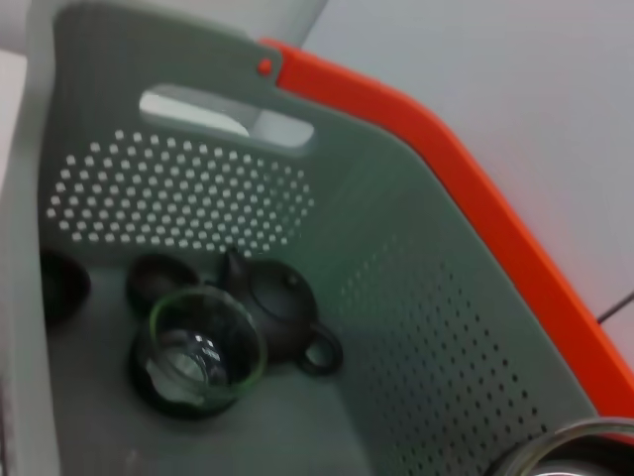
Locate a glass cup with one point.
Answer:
(197, 346)

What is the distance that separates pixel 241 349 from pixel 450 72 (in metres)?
0.257

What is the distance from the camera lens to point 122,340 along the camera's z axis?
0.376m

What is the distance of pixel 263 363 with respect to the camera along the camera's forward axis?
36.7 centimetres

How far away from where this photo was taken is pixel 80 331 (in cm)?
36.5

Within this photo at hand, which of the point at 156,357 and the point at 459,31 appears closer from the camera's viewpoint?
the point at 156,357

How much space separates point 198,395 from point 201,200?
124 mm

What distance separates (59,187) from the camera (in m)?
0.337

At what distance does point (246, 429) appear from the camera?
38.3 cm

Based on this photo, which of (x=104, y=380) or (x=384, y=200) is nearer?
(x=104, y=380)

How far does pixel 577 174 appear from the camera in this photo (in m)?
0.363

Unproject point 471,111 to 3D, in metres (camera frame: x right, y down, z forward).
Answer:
(0.107, -0.094, 0.435)

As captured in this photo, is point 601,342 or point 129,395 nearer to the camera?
point 601,342

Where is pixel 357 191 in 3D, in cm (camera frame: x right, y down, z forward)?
(2.4, -3.5, 42.1)

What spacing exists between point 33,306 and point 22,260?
0.063ft

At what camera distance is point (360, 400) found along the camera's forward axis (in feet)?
1.419

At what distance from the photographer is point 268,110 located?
351 millimetres

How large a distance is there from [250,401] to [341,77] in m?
0.215
